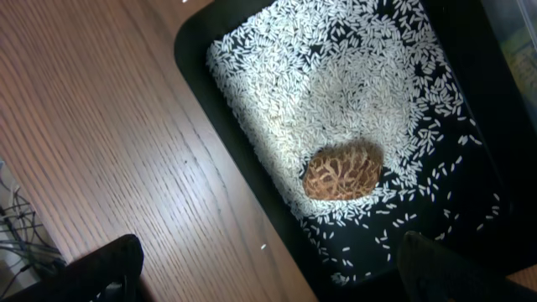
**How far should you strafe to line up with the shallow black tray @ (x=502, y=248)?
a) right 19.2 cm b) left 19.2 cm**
a) right 19.2 cm

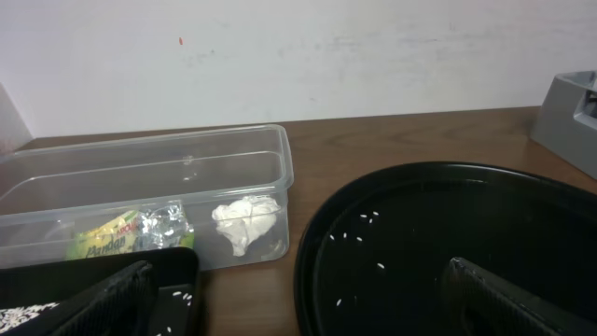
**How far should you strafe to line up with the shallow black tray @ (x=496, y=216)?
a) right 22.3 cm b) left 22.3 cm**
a) right 22.3 cm

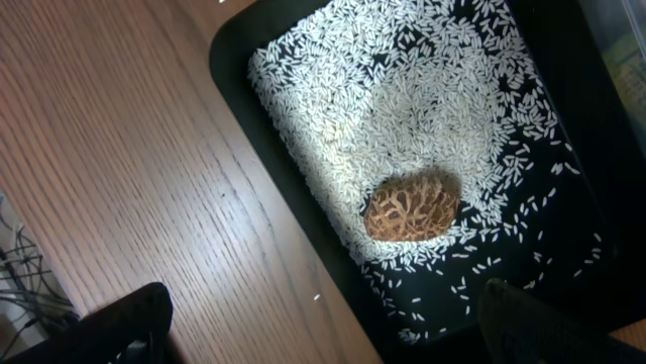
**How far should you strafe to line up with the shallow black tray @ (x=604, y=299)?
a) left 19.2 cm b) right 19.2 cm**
b) right 19.2 cm

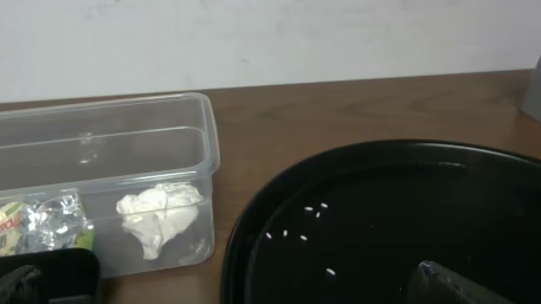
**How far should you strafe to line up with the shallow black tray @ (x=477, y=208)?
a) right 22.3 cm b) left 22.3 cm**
a) right 22.3 cm

